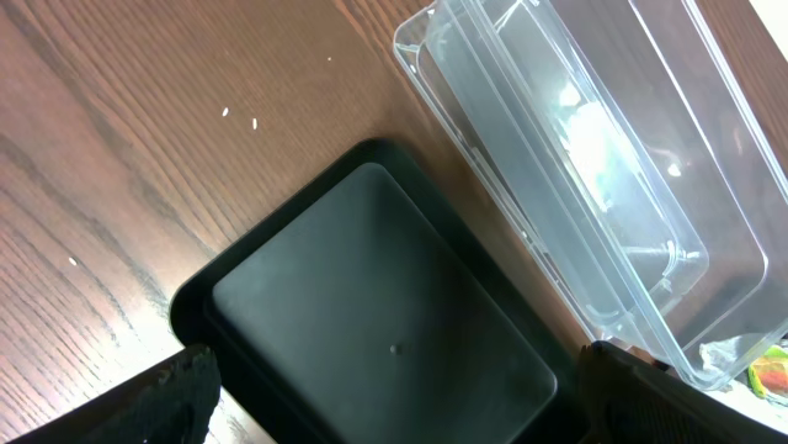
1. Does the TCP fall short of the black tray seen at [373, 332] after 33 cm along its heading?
Nope.
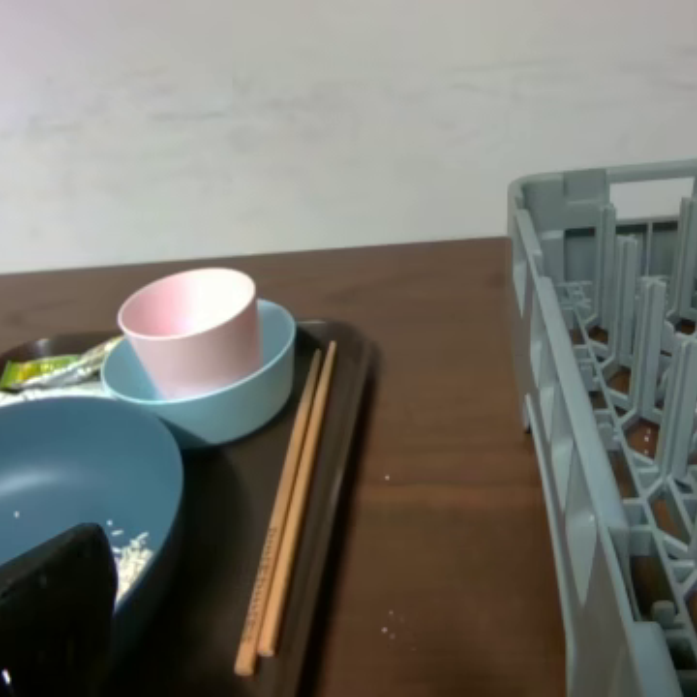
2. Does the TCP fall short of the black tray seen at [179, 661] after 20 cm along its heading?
Nope.
